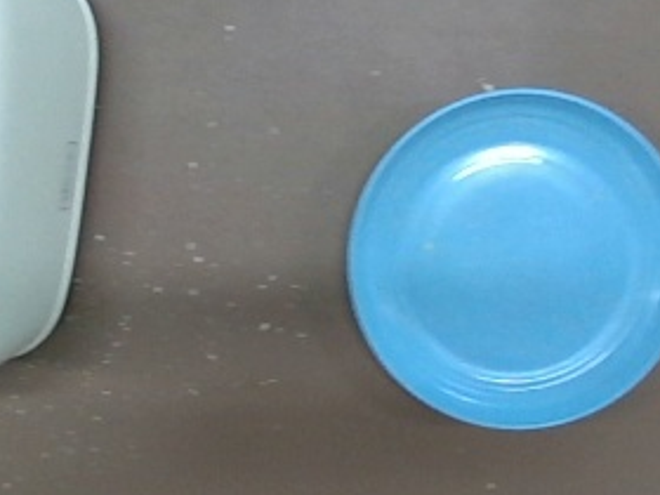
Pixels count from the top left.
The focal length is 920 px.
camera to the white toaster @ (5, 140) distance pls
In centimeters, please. 40.6 cm
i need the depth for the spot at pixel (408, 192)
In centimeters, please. 53.2 cm
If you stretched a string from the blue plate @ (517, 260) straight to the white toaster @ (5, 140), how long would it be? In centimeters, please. 29.2 cm
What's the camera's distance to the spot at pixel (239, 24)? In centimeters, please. 53.3 cm
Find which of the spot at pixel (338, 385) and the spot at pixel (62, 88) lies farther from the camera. the spot at pixel (338, 385)
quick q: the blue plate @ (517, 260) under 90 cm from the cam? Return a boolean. true
